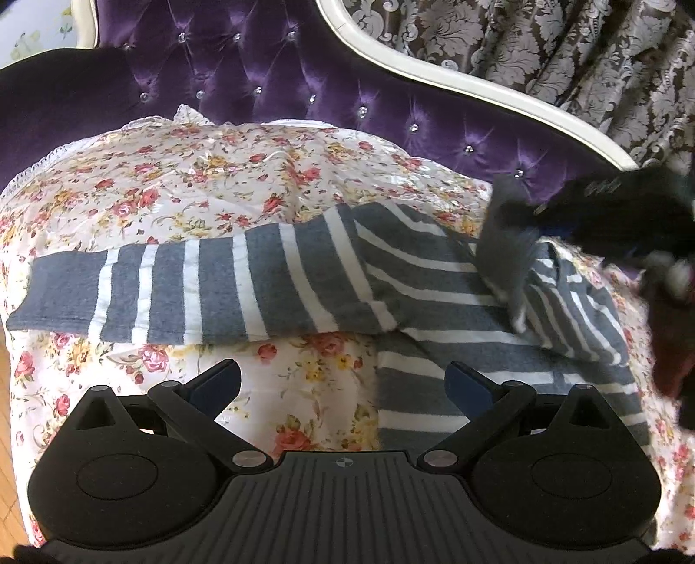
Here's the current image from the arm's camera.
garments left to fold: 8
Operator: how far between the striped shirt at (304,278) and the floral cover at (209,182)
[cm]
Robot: 18.4
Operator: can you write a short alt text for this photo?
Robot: a grey and white striped top lies on a floral bedspread in front of a purple tufted headboard.
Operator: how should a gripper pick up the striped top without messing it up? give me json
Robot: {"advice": "pinch the fabric gently, lift it slowly and avoid dragging the bedding along with it"}
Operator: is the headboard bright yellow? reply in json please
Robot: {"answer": "no"}
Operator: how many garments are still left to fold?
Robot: there are 8 garments left to fold.
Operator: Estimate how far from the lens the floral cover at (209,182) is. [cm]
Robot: 32.0
